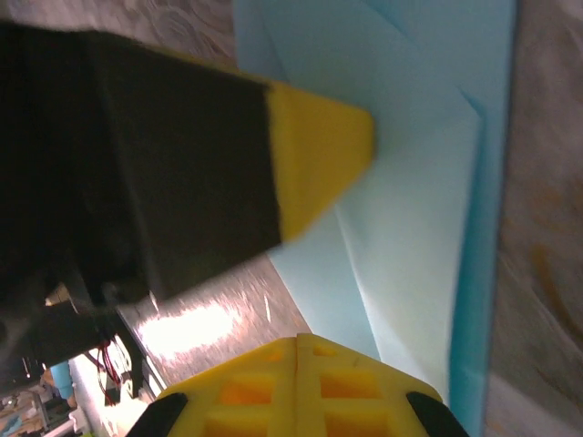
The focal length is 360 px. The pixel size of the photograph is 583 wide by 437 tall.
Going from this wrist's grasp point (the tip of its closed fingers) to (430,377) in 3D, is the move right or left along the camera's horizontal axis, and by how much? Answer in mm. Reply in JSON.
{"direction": "right", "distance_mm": 39}

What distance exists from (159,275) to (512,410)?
0.301ft

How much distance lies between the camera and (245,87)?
0.224ft

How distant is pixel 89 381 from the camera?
1.948ft

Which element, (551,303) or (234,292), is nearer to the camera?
(551,303)

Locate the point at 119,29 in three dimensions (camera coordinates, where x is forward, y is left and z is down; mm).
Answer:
(214, 105, -115)

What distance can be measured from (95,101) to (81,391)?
32.30 inches

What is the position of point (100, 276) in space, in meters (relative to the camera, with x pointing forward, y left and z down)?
(0.086, 0.047, 0.014)

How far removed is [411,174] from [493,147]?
0.069 ft

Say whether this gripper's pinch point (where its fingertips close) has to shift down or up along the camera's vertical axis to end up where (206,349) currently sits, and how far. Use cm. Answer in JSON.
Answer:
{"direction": "down", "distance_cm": 4.5}

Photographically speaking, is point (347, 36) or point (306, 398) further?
point (347, 36)

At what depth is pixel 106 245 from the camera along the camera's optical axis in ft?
0.274

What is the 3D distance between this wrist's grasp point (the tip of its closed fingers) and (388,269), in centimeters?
3.7

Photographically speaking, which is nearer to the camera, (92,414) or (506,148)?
(506,148)

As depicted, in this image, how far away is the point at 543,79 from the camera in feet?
0.229

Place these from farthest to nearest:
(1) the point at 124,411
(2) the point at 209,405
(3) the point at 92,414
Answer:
1. (3) the point at 92,414
2. (1) the point at 124,411
3. (2) the point at 209,405

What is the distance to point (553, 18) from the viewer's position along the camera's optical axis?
6.7 cm

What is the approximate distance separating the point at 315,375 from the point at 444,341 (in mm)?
47

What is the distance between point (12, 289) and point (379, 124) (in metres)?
0.096

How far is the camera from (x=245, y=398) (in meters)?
0.073

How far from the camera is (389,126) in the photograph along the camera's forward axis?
9.7 cm

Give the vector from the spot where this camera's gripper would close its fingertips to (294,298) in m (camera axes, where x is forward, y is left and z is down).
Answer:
(0.050, 0.000, -0.004)

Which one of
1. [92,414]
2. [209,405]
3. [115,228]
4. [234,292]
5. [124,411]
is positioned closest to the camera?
[209,405]

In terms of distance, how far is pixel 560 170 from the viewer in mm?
71

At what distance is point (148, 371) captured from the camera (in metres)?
0.332

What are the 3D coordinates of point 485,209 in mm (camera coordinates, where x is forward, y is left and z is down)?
(83, -45, -2)

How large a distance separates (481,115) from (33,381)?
42.5cm
